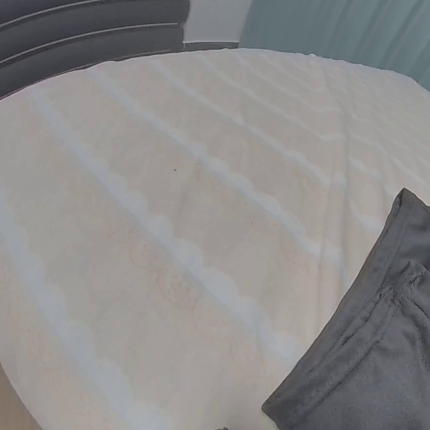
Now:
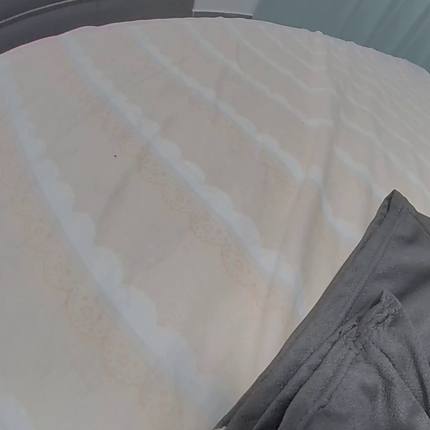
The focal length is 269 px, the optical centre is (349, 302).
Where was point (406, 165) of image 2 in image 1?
[409, 168]
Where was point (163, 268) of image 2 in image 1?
[236, 253]
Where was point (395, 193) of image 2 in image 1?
[404, 191]
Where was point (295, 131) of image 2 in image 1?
[315, 146]
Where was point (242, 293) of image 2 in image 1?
[299, 270]
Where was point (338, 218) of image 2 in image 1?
[362, 213]
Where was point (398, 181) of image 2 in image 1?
[405, 181]
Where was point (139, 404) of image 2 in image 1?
[229, 355]
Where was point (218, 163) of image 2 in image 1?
[261, 174]
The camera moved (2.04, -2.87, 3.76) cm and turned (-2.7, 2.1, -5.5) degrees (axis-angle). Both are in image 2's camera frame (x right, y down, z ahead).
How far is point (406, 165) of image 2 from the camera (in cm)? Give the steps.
In image 1: (409, 168)
Lens distortion: too large to triangulate
Estimated depth ≈ 30.7 cm
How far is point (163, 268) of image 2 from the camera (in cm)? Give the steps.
In image 1: (236, 253)
Lens distortion: too large to triangulate
Estimated depth ≈ 12.0 cm
